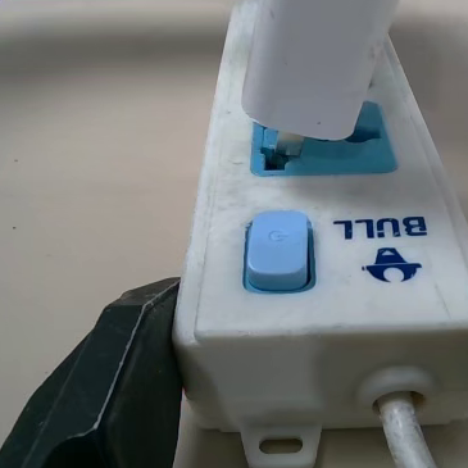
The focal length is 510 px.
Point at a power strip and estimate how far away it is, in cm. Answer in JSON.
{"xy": [339, 291], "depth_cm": 8.3}
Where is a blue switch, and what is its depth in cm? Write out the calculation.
Location: (278, 234)
Endpoints: (246, 251), (308, 251)
Size in pixels = 308 − 246 = 62 px
Actual size ≈ 1.0 cm
Distance = focal length × actual size / size in pixels = 510 × 1.0 / 62 = 8.2 cm
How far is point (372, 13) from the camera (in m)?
0.078
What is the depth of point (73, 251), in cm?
13.6
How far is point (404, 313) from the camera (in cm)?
8.0
